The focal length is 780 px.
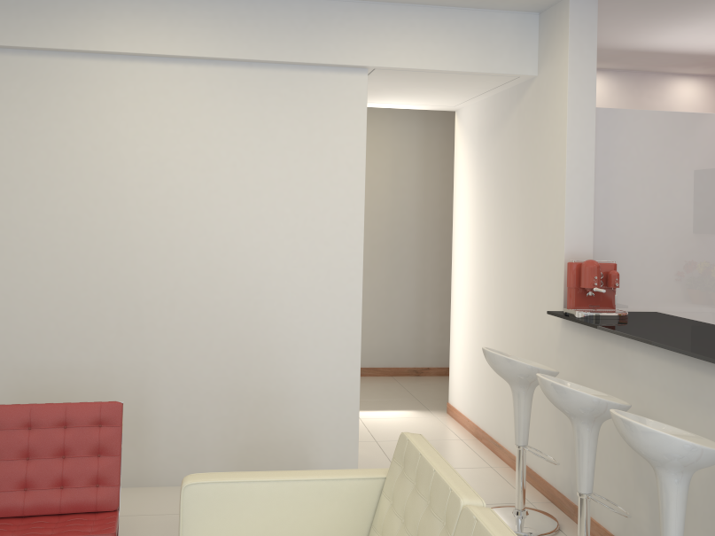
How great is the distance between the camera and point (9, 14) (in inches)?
184

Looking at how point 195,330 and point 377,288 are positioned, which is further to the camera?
point 377,288

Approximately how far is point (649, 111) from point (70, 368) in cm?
410

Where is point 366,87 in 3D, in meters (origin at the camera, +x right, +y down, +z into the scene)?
(0.06, -1.21, 5.19)

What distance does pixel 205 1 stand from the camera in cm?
488

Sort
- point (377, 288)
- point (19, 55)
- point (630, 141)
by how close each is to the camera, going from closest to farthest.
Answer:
point (19, 55), point (630, 141), point (377, 288)

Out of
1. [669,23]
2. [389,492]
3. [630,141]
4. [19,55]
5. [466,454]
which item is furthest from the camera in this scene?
[466,454]

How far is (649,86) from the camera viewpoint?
23.9 feet

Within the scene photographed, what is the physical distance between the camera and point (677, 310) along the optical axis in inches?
208

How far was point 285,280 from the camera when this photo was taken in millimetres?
5185

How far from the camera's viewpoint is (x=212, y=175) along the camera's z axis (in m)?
5.05

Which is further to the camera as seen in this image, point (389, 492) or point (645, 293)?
point (645, 293)

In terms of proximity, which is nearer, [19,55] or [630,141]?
[19,55]

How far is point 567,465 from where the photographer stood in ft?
16.1

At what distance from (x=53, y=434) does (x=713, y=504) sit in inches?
118

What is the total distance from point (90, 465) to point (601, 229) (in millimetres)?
3378

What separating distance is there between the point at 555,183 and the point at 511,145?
84cm

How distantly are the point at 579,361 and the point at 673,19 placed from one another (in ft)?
8.33

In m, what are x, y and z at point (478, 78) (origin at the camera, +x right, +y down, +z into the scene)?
(0.86, -1.33, 5.46)

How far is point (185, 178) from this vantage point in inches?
198

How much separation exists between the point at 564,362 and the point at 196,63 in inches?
118

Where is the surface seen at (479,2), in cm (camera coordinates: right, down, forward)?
(80, -174, 505)

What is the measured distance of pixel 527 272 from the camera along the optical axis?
5.50m
